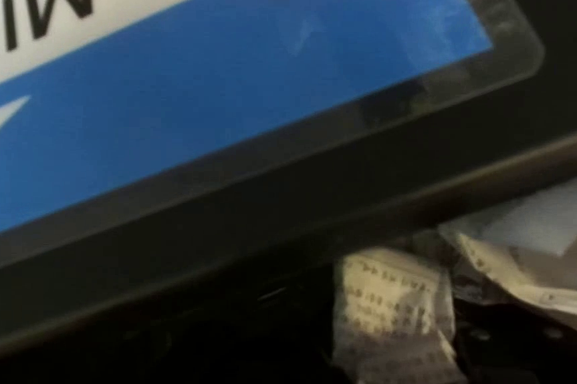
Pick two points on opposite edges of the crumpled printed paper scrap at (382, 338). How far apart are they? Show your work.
Physical size: about 2.9 cm
Edges: (332, 346), (455, 327)
Size in the image = sqrt((455 - 332)^2 + (346 - 327)^2) = 124 px
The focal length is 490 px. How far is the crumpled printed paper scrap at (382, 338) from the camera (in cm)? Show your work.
Depth = focal length * physical size / size in the image = 490 * 2.9 / 124 = 11.5 cm
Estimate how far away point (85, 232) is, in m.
0.10
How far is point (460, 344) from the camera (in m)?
0.12
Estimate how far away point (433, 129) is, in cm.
8.6
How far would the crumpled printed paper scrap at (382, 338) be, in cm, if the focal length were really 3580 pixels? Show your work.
Depth = focal length * physical size / size in the image = 3580 * 2.9 / 124 = 83.7 cm
